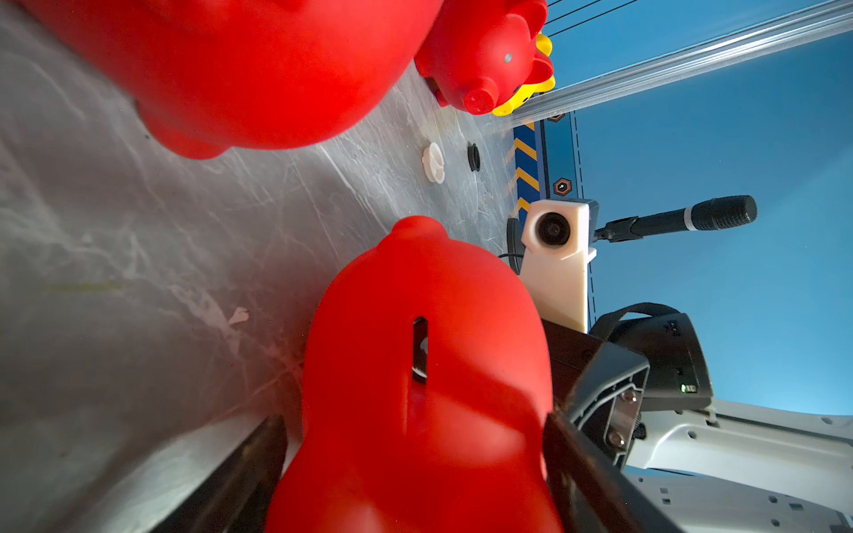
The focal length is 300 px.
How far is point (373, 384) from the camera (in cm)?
8.5
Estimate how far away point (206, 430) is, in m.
0.103
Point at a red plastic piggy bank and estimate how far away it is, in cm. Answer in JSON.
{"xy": [428, 402], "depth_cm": 8.3}
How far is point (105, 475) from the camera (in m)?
0.080
